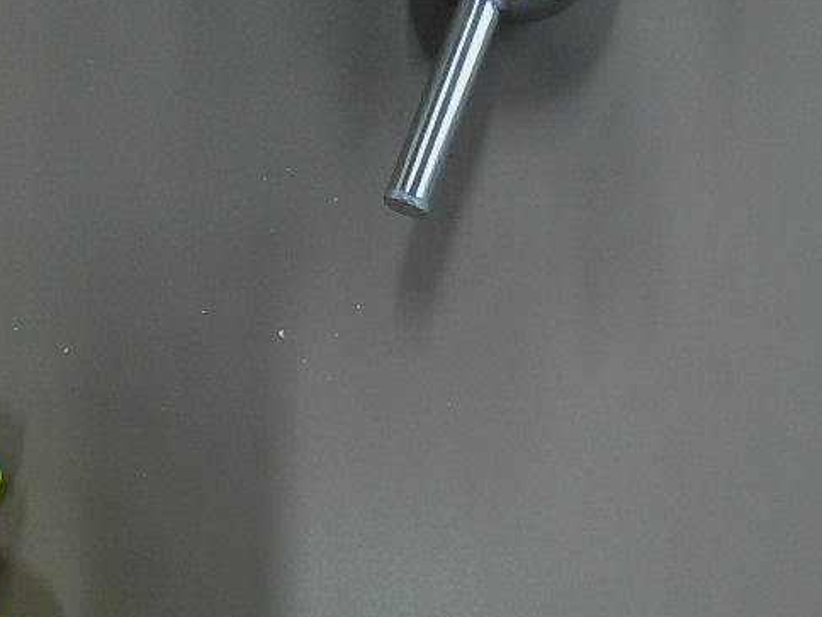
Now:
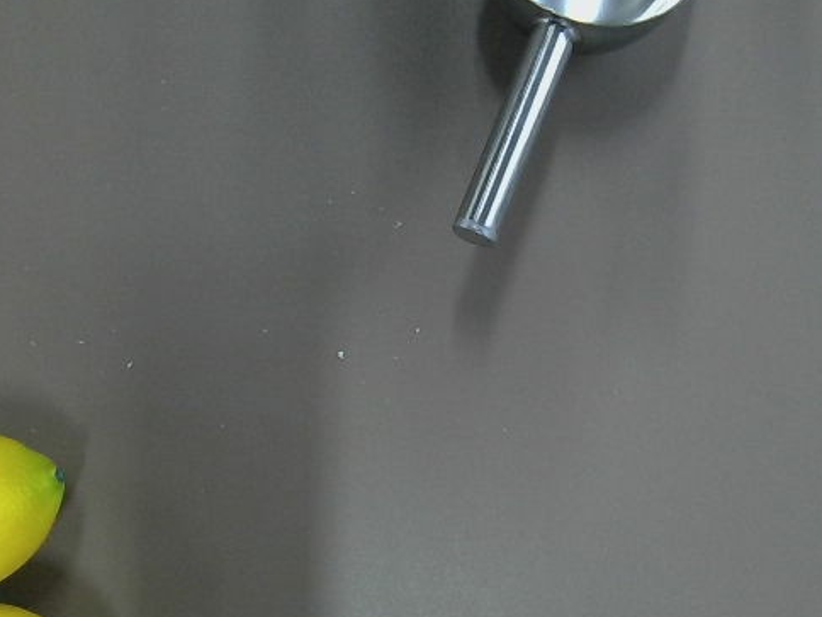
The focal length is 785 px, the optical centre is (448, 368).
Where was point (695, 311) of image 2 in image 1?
[635, 280]
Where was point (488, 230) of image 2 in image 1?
[419, 200]
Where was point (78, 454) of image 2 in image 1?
[17, 443]
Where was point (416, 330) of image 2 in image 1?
[357, 306]
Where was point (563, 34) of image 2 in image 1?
[489, 2]
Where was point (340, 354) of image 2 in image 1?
[281, 333]
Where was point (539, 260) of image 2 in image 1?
[478, 233]
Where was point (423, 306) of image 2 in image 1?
[363, 282]
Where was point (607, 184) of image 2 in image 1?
[543, 155]
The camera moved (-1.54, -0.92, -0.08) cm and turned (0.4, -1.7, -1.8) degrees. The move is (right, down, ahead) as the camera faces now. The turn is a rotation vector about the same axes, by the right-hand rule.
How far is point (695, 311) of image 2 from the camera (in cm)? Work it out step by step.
Same point in image 1: (635, 280)
Lens distortion: small
Corrected for the turn = (635, 280) rotated by (-0.4, 1.7, 1.8) degrees = (662, 291)
Parallax in x = 662 - 695 = -33 px
Pixels from centre = 662 - 448 = 214 px
Depth = (focal length × move right - pixels from centre × move ahead) / parallax = (785 × (-1.54) - 214 × (-0.08)) / (-33) = (-1208.9 - (-17.12)) / (-33) = -1191.78 / (-33) = 36.1 cm
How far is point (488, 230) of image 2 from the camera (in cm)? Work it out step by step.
Same point in image 1: (419, 200)
Lens distortion: small
Corrected for the turn = (419, 200) rotated by (-0.4, 1.7, 1.8) degrees = (448, 205)
Parallax in x = 448 - 488 = -40 px
Pixels from centre = 448 - 448 = 0 px
Depth = (focal length × move right - pixels from centre × move ahead) / parallax = (785 × (-1.54) - 0 × (-0.08)) / (-40) = (-1208.9 - 0) / (-40) = -1208.9 / (-40) = 30.2 cm
